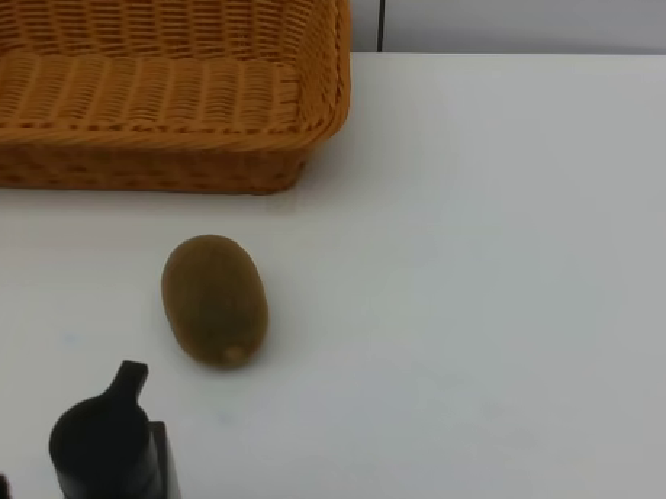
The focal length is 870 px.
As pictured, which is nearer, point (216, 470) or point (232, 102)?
point (216, 470)

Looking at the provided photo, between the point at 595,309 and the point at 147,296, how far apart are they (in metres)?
0.255

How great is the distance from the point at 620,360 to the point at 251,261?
205 millimetres

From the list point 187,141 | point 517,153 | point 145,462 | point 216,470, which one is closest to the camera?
point 145,462

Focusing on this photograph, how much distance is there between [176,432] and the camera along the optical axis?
43.3 cm

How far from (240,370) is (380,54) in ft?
1.072

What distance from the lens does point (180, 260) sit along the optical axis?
46.4 cm

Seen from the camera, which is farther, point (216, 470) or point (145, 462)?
point (216, 470)

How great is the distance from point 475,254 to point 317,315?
0.351 ft

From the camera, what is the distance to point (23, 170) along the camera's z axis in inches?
21.38

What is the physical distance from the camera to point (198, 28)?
654 millimetres

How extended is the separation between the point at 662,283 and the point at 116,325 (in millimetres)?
312

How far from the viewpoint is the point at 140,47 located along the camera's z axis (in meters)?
0.664

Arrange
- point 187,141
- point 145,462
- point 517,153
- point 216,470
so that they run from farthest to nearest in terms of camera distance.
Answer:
point 517,153 → point 187,141 → point 216,470 → point 145,462

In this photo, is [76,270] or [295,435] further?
[76,270]

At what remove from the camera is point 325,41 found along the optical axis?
0.597 m

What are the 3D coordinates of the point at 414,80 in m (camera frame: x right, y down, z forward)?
(0.061, -0.126, 0.664)

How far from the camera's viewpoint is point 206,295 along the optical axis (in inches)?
17.49

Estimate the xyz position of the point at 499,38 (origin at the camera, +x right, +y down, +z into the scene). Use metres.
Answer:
(0.129, -0.163, 0.690)

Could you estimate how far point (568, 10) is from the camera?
673mm

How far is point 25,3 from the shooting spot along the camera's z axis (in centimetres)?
63.9

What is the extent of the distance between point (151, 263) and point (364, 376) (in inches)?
5.96

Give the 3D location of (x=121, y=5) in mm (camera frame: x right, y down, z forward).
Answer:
(-153, -176, 641)
